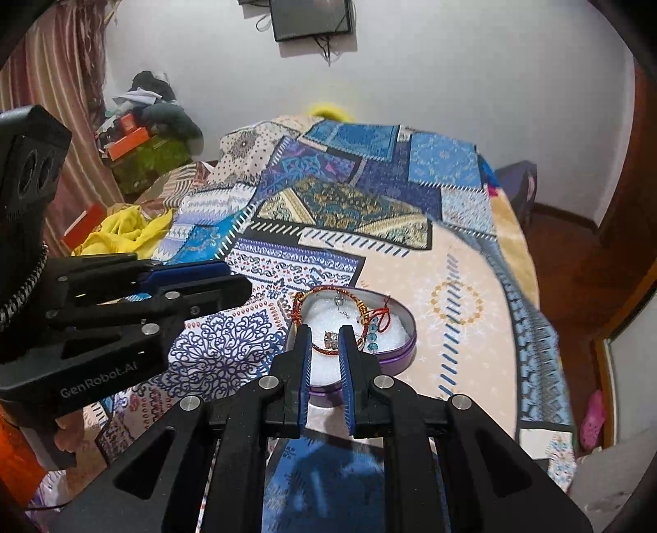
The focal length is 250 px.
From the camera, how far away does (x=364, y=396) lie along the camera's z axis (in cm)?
7.4

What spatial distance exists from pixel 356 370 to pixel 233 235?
29.4 cm

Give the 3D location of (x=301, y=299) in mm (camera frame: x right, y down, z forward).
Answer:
(-14, 23, 204)

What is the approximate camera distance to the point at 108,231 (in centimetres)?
50.9

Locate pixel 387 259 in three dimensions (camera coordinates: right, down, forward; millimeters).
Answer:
(78, -14, 281)

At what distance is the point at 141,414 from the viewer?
151mm

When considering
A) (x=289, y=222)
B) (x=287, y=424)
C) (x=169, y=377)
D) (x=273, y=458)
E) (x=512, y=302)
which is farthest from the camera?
(x=289, y=222)

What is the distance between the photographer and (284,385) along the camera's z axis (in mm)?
79

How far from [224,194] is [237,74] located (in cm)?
115.4

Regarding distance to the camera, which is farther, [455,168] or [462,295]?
[455,168]

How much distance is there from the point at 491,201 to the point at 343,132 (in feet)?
1.553

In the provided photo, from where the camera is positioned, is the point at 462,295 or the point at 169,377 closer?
the point at 169,377

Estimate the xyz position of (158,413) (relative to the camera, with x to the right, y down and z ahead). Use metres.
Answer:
(-0.135, 0.120, 0.157)

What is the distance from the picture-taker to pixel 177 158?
1.432 metres

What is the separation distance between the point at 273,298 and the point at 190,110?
69.52 inches

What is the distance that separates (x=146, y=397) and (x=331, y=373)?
0.164 meters

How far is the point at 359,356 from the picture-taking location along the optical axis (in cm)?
9.4

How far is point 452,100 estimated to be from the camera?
0.967 meters

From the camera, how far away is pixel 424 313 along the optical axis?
215 mm

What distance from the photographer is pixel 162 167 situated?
1.318m

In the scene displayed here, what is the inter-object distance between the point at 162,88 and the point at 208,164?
98.5 centimetres

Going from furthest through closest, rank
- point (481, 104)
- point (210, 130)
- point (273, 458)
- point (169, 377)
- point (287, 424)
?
point (210, 130) > point (481, 104) > point (169, 377) > point (273, 458) > point (287, 424)

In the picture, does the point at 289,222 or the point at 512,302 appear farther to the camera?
the point at 289,222
